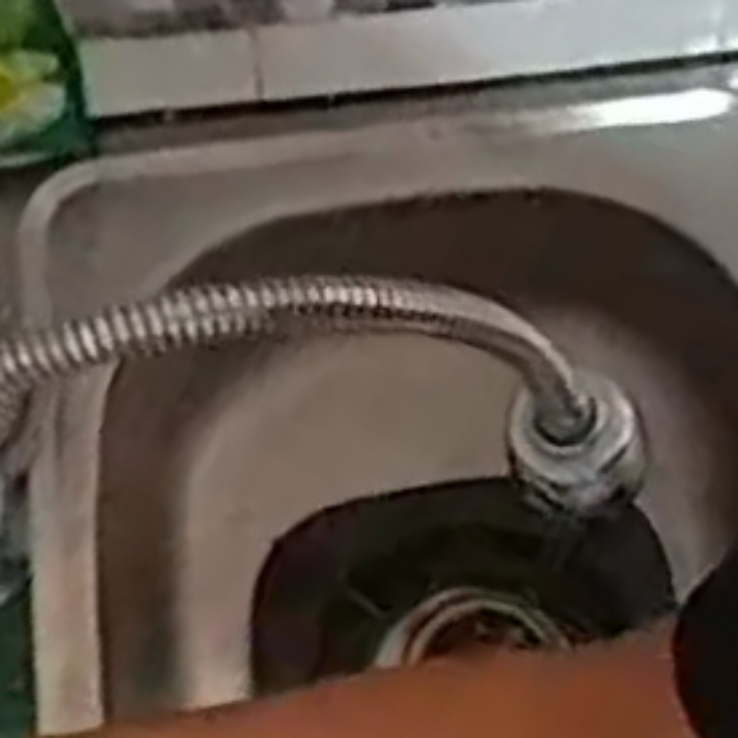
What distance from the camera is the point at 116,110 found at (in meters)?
0.858

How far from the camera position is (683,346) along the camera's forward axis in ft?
2.703

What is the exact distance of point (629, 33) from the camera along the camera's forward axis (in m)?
0.852

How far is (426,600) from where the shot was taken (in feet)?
2.738

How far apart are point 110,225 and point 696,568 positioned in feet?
1.111

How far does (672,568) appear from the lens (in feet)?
2.818

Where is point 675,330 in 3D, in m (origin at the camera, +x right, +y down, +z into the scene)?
(0.149, -0.019, 0.820)

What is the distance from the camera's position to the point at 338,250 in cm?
82.1

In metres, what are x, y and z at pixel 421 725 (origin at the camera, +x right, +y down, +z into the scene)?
(0.013, 0.091, 0.424)

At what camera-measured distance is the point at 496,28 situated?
84.4 cm

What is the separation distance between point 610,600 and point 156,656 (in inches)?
9.46

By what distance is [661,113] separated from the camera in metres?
0.810

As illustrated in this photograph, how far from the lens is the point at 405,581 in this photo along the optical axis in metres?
0.851

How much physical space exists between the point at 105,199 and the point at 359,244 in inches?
4.79

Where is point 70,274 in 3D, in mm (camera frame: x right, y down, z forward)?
(-133, -42, 773)
